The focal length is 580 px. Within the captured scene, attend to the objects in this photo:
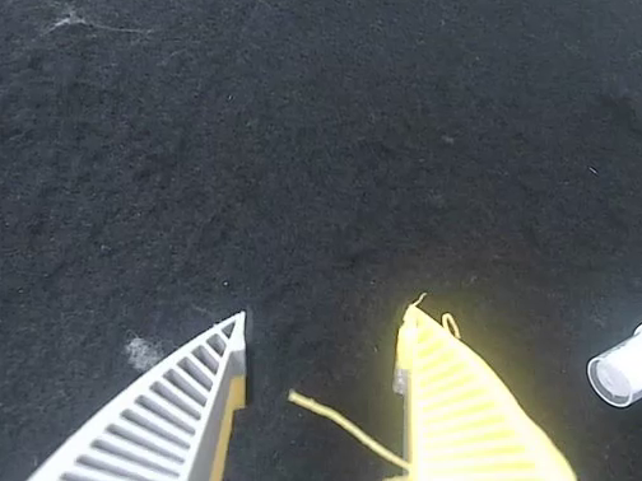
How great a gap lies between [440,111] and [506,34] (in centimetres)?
6.8

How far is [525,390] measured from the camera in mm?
192

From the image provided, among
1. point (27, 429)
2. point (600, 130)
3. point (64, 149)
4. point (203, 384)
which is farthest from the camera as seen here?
point (600, 130)

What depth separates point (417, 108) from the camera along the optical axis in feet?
0.821

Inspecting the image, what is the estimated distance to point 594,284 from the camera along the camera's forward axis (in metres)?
0.219

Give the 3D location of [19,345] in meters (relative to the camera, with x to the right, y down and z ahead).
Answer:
(-0.091, 0.032, 0.174)

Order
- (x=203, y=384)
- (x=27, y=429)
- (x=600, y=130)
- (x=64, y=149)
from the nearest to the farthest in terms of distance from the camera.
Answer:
(x=203, y=384) → (x=27, y=429) → (x=64, y=149) → (x=600, y=130)

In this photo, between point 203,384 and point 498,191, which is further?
point 498,191

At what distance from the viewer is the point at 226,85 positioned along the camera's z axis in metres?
0.239

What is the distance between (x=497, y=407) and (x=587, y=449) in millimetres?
110

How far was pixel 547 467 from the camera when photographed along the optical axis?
0.276 feet

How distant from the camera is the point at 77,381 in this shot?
0.171 m

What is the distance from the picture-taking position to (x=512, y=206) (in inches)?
9.11

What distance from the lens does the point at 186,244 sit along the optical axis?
7.86 inches

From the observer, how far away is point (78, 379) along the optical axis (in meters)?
0.172

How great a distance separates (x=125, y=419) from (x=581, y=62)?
0.891 feet

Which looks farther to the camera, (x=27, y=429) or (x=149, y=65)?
(x=149, y=65)

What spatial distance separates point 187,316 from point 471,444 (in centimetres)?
11.6

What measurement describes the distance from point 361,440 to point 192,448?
0.096m

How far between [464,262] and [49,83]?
0.567ft

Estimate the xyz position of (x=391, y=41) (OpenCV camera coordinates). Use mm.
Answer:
(33, -92, 270)

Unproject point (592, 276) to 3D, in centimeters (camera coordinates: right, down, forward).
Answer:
(10.3, 1.4, 22.0)

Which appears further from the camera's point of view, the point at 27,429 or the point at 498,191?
the point at 498,191
